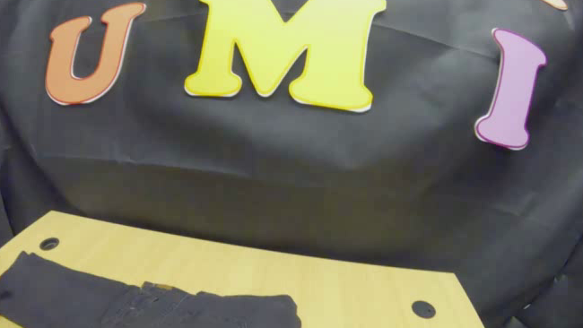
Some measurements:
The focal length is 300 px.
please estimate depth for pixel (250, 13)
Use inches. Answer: 19.3
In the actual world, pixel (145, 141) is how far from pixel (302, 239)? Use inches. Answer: 17.1
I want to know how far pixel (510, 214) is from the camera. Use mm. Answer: 588
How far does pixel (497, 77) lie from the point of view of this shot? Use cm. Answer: 48.2
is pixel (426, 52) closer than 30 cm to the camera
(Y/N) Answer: N
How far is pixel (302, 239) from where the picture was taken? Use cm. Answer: 63.3
